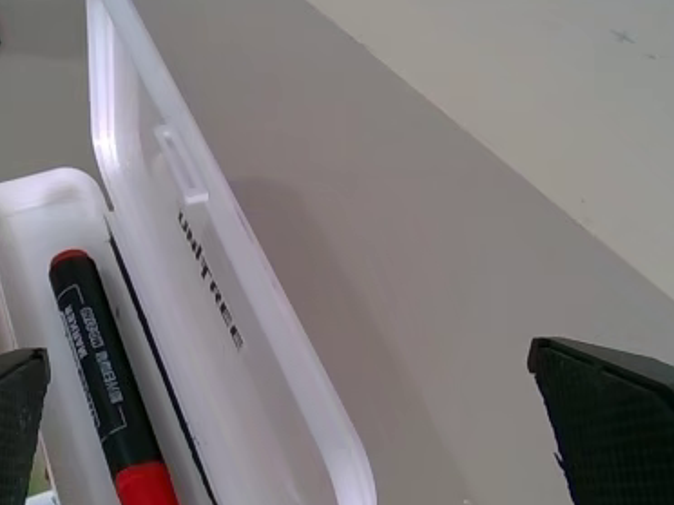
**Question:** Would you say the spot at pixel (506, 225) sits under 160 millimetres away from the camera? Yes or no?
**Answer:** no

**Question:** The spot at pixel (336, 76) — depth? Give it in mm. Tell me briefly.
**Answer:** It's 386 millimetres away.

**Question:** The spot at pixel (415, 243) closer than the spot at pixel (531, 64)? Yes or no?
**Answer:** yes

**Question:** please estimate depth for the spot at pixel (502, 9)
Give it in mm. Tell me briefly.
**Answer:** Approximately 451 millimetres.

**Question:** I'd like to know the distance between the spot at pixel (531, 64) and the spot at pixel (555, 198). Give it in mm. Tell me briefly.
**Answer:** 104 millimetres

